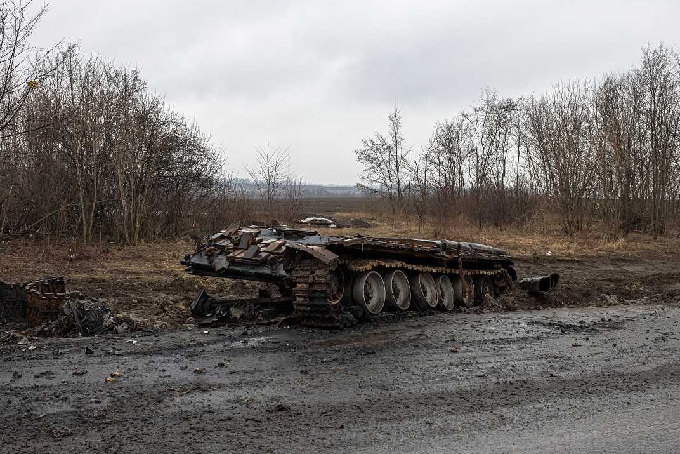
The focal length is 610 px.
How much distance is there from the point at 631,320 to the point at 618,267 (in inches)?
353

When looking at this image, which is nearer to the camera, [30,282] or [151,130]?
[30,282]

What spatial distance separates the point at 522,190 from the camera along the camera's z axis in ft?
93.4

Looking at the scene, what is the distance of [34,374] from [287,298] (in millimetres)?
4208

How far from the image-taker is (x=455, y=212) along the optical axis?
2380 centimetres

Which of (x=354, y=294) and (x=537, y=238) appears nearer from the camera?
(x=354, y=294)

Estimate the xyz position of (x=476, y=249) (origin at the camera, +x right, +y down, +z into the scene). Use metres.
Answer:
(2.72, 0.46, 12.31)

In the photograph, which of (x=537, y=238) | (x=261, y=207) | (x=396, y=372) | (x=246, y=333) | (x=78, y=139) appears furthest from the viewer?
(x=261, y=207)

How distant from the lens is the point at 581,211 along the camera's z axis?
78.7 feet

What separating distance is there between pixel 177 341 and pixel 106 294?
3.74 metres

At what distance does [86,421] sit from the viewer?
4403 millimetres

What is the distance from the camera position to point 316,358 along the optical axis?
6651mm

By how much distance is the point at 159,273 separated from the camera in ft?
44.5

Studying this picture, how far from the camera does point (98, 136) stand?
17520 mm

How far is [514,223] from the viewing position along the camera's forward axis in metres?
25.6

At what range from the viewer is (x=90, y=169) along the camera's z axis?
17.7 meters

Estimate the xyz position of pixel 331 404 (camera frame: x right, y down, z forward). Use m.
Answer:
(-0.07, 1.44, 5.02)

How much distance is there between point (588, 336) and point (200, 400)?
18.9ft

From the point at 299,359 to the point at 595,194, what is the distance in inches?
797

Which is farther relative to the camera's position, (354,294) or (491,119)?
(491,119)

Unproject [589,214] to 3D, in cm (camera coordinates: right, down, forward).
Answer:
(989, -48, 2453)

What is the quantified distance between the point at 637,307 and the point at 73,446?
10.8m

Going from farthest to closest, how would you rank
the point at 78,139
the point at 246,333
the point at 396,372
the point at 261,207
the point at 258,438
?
1. the point at 261,207
2. the point at 78,139
3. the point at 246,333
4. the point at 396,372
5. the point at 258,438
